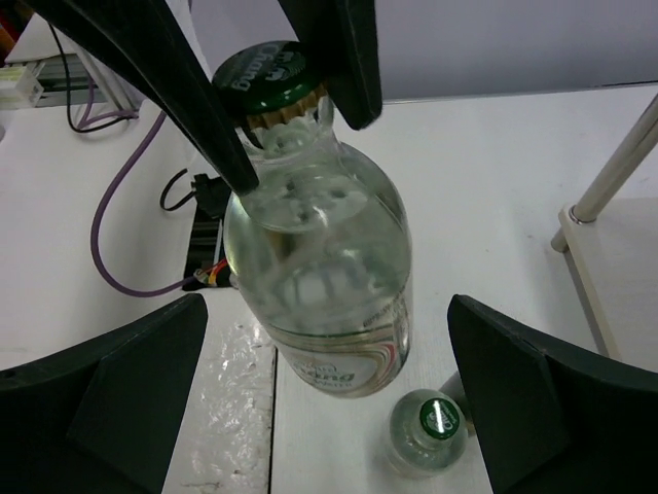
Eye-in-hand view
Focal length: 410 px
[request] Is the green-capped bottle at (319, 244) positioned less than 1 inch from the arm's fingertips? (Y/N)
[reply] N.
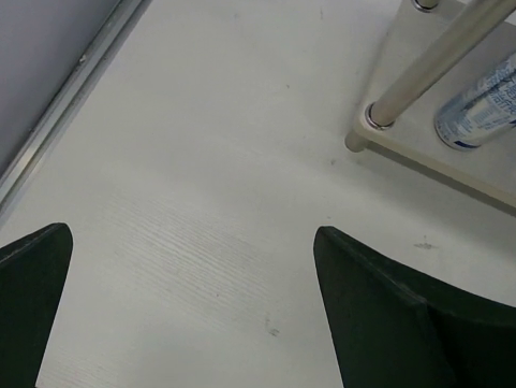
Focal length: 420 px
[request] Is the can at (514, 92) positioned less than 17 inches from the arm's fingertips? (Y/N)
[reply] Y.
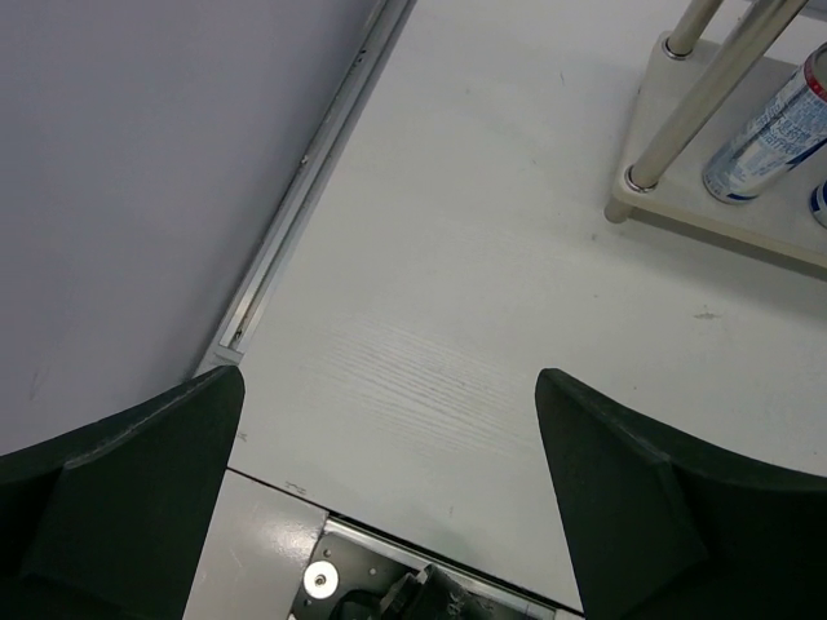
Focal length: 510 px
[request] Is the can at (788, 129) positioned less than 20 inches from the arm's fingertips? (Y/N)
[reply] Y.
